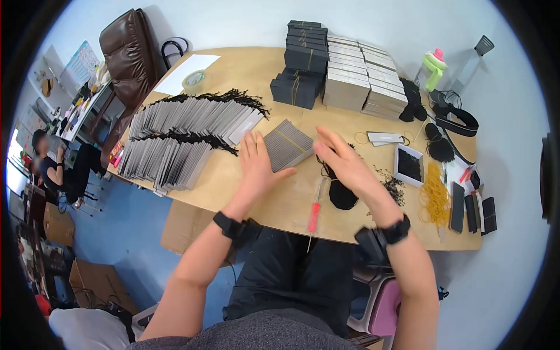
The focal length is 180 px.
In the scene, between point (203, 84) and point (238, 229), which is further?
point (203, 84)

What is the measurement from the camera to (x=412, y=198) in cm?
39.3

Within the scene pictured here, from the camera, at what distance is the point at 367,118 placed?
1.640ft

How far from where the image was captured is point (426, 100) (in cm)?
53.5

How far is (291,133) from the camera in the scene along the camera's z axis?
0.433m

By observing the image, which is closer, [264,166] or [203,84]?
[264,166]

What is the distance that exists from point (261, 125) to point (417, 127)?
0.543m

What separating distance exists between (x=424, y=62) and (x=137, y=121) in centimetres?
109.9

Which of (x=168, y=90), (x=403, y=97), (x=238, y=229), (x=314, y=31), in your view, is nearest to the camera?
(x=238, y=229)

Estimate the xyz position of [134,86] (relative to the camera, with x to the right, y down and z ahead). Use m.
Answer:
(-0.877, -0.556, 0.687)

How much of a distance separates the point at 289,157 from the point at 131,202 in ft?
4.609

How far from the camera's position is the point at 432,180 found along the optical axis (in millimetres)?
394

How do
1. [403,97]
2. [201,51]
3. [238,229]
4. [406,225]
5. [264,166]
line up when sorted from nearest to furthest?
[406,225] → [238,229] → [264,166] → [403,97] → [201,51]

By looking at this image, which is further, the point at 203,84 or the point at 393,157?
the point at 203,84

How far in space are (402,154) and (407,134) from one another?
111 millimetres

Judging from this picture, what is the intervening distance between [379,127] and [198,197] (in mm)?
553

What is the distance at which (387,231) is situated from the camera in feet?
0.797

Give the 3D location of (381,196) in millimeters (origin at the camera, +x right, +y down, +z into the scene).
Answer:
(152, 26, 242)

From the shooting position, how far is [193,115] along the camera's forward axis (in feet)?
1.583

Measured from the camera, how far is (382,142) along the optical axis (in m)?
0.461

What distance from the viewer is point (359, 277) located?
0.590m

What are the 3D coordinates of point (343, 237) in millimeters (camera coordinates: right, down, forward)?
(140, 130, 371)

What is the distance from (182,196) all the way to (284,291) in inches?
15.06
